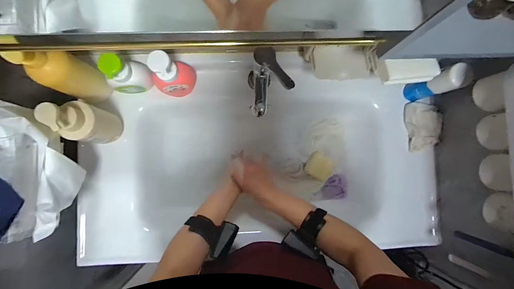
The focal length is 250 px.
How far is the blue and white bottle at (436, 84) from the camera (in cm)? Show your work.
Edge pixels: (404, 98), (472, 69)
Real size ≈ 17.4 cm
Size in the image = √((472 - 404)² + (98 - 69)²) = 74 px
Depth = focal length · real size / size in the image = 250 · 17.4 / 74 = 58.8 cm
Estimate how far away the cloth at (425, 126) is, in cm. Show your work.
Edge pixels: (417, 101), (417, 151)
Real size ≈ 12.9 cm
Size in the image = 151 - 101 = 50 px
Depth = focal length · real size / size in the image = 250 · 12.9 / 50 = 64.5 cm
